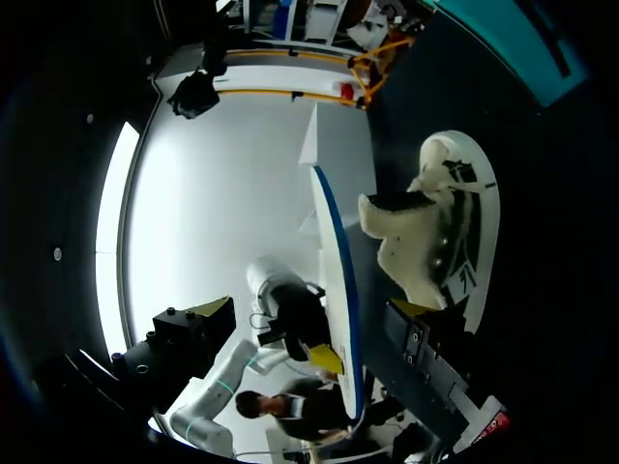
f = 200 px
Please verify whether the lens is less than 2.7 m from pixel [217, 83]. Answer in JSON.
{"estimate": true}
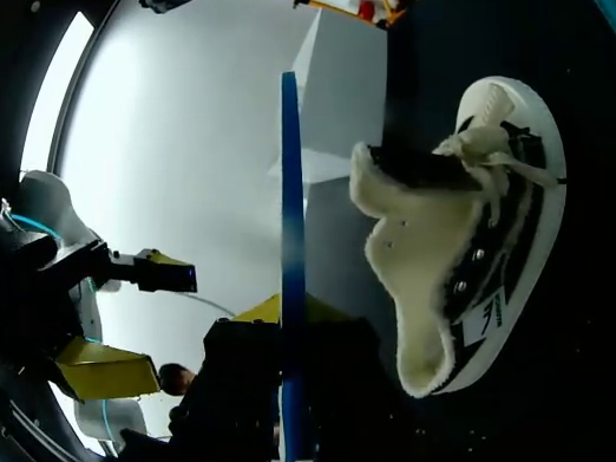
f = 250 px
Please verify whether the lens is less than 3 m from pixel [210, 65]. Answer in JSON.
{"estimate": true}
